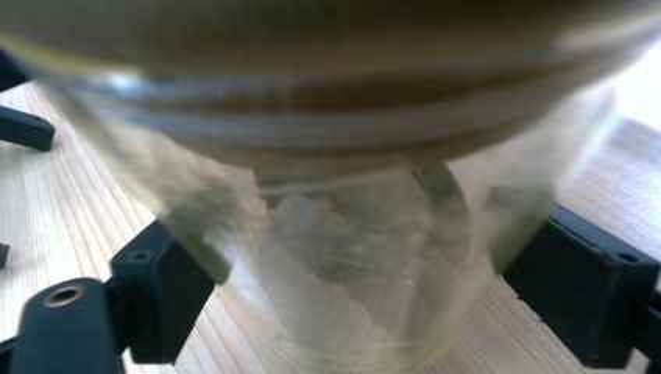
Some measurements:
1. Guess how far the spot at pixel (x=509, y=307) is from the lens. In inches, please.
That's 5.8 in.
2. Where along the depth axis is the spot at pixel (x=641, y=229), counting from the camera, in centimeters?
That's 16.3 cm.
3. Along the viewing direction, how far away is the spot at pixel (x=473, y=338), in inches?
Roughly 5.5 in from the viewpoint.
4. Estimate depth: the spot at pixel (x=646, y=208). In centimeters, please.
About 17.0 cm from the camera.
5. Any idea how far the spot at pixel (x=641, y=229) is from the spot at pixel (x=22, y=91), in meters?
Best guess: 0.445 m.
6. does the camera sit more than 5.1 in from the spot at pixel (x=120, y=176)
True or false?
True
